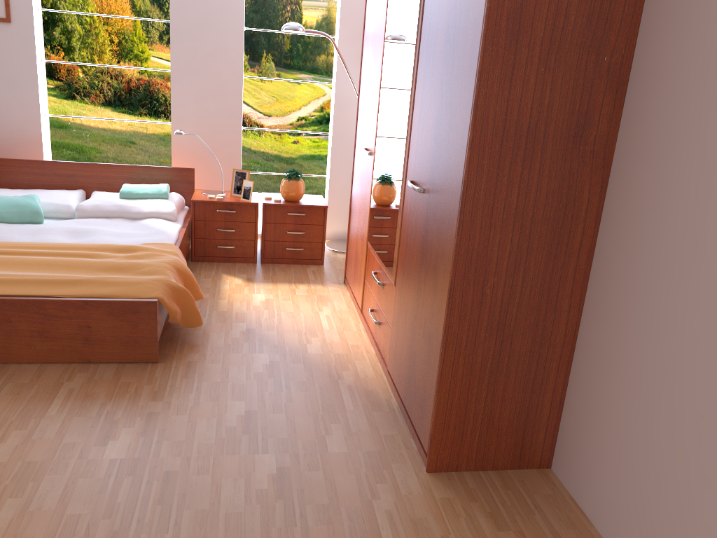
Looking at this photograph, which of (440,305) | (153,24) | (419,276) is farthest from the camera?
(153,24)

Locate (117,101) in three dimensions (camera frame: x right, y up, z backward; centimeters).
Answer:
(-246, 171, -636)

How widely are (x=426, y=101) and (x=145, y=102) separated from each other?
4.95m

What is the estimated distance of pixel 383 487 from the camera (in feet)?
6.76

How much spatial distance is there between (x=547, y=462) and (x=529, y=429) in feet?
0.55

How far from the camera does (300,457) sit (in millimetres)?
2178

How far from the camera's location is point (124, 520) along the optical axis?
1.81 m

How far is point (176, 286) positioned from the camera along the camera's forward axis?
2.88m

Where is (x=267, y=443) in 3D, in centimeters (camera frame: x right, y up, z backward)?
(-33, -63, -224)

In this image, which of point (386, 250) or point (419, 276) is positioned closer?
point (419, 276)

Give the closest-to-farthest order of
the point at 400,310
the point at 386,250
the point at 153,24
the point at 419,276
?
the point at 419,276, the point at 400,310, the point at 386,250, the point at 153,24

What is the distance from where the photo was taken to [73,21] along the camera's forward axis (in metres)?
6.03

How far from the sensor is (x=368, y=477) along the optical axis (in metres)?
2.10

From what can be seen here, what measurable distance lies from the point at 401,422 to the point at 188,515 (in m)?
0.91

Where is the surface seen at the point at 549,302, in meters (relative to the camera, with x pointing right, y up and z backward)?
(0.62, -0.11, -2.02)

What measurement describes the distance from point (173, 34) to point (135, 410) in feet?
9.85

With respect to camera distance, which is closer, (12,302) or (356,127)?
(12,302)

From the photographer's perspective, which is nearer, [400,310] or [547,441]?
[547,441]

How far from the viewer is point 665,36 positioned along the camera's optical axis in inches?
66.1

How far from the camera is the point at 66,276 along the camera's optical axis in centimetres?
277

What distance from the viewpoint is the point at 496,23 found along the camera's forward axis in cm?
172

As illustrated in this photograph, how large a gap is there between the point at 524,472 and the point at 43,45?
4.28m

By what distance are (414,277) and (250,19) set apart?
487 cm
